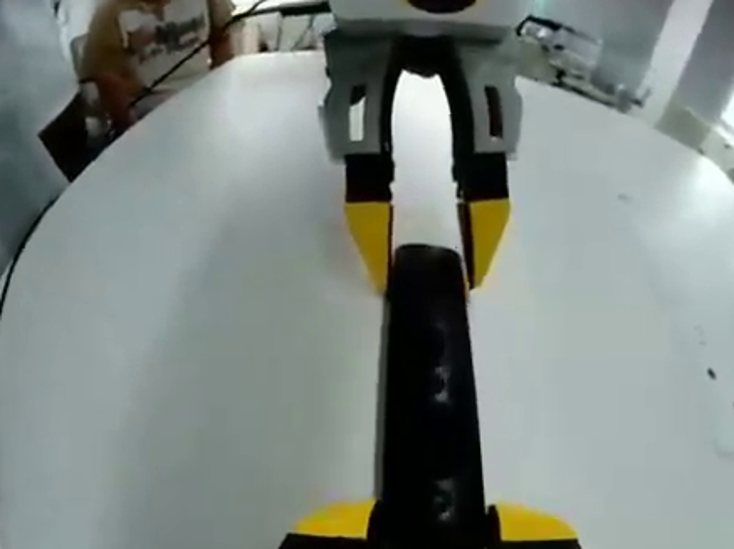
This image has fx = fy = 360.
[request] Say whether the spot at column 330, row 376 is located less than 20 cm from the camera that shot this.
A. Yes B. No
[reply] A. Yes
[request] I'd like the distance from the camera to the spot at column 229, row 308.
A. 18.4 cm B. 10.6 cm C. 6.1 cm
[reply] A. 18.4 cm
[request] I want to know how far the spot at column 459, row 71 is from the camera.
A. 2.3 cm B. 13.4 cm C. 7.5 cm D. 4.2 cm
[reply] B. 13.4 cm
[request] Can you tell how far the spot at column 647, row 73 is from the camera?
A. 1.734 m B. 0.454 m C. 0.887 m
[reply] A. 1.734 m
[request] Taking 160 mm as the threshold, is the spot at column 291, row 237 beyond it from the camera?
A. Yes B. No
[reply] A. Yes
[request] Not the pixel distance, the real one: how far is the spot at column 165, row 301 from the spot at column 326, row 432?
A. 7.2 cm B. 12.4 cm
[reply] B. 12.4 cm
